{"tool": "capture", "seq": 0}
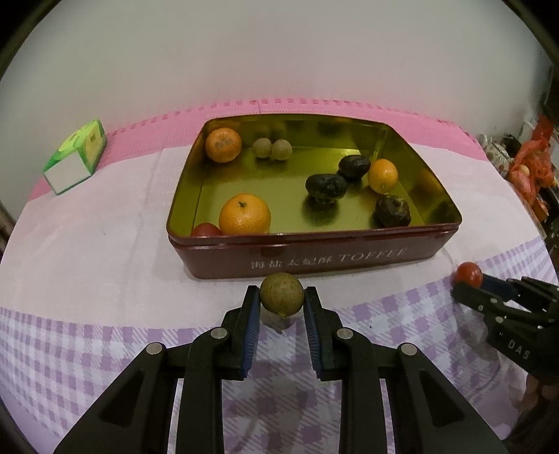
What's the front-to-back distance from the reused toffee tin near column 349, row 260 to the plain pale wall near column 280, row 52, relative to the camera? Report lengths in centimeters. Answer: 14.6
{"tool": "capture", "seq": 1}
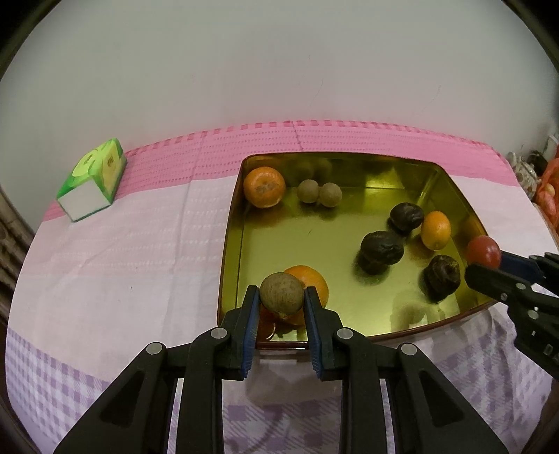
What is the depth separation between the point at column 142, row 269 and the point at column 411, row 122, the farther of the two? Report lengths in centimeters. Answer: 16.8
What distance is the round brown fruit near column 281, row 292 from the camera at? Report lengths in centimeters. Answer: 11.0
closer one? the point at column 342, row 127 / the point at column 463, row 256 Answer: point at column 463, row 256
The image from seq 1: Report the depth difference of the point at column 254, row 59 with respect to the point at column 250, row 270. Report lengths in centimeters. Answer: 8.3
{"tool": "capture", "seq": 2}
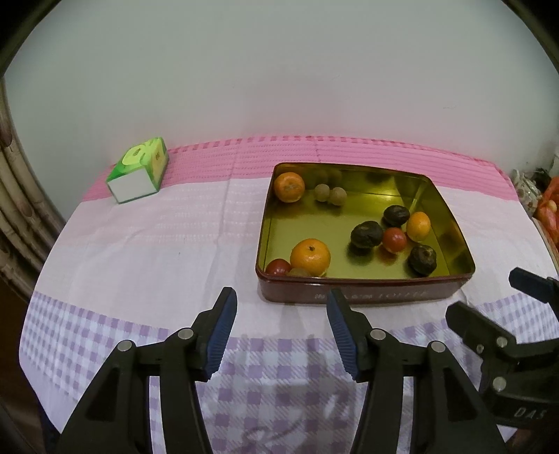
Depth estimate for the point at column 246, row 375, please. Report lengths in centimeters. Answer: 16.2
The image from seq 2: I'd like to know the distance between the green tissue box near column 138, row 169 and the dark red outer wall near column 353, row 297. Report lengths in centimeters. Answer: 37.5
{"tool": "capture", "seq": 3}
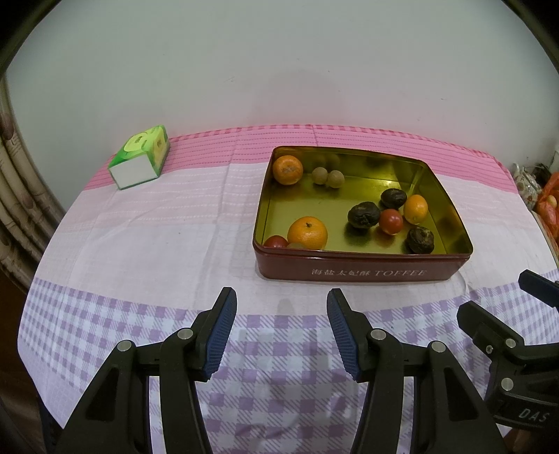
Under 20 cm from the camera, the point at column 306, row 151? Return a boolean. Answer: false
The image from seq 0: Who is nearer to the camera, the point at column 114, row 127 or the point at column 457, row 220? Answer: point at column 457, row 220
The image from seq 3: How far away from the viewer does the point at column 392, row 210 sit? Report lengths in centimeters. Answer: 23.0
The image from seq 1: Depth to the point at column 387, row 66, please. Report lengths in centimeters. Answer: 26.7
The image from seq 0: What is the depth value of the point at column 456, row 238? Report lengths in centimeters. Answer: 18.9
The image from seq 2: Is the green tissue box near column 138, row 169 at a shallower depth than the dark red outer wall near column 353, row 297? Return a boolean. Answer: false
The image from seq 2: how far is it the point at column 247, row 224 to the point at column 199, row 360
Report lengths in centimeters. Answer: 22.5
